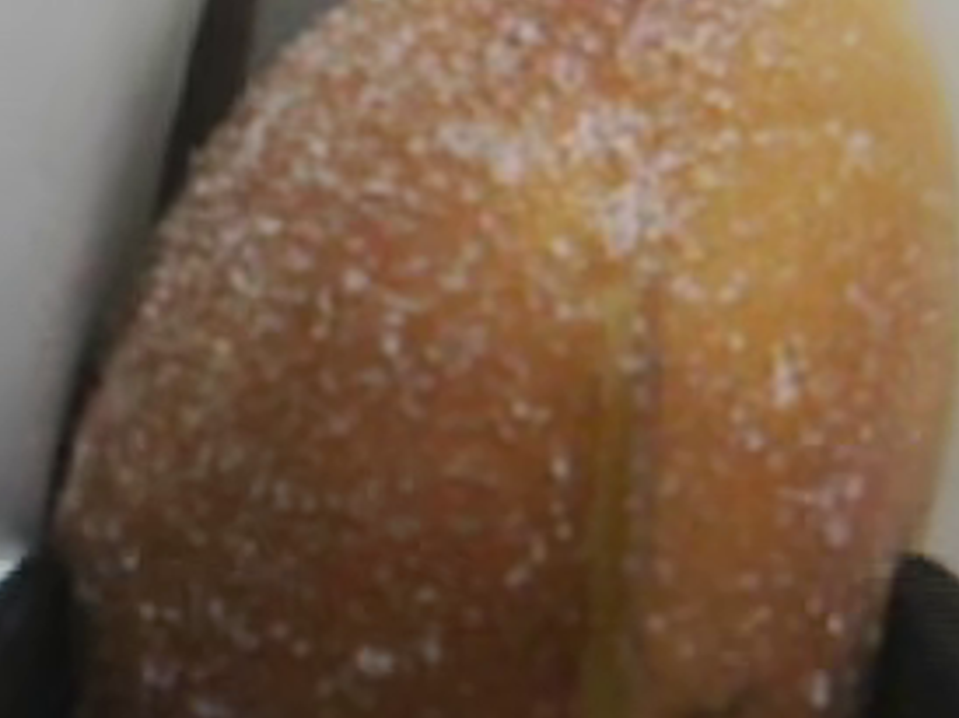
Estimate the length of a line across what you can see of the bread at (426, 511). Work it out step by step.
Actual size ≈ 5.4 cm
Endpoints: (82, 437), (886, 611)
Size in the image = √((886 - 82)² + (611 - 437)²) = 823 px
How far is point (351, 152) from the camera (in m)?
0.107
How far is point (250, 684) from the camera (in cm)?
10.5
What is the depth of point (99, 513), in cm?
11.2
